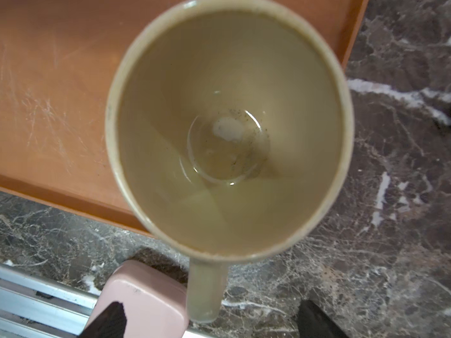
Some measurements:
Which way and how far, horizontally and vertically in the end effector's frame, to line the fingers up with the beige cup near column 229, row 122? Right: 1.4 cm and up: 5.9 cm
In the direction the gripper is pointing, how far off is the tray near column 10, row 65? Approximately 11.8 cm
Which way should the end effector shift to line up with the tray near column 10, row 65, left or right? Left
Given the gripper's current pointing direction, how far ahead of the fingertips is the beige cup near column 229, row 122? Approximately 9.7 cm
